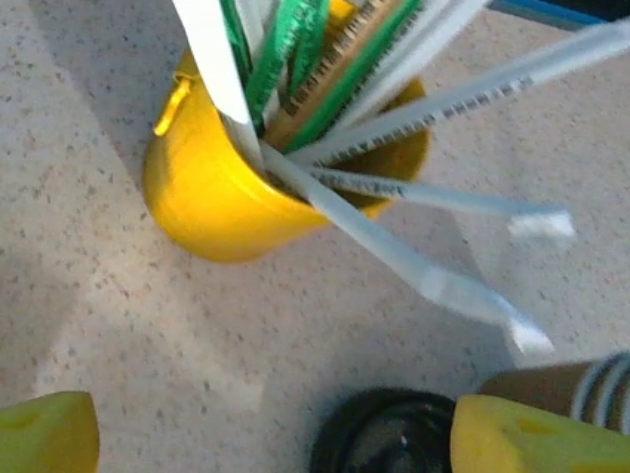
(1) Can you confirm the jaws are lined up with the yellow utensil cup @ (234, 178) to within 3.5 cm? (Y/N)
Solution: Y
(2) Depth estimate for the yellow utensil cup @ (234, 178), please. No need to be exact. Reply in plain English.
Solution: It's roughly 21 cm from the lens.
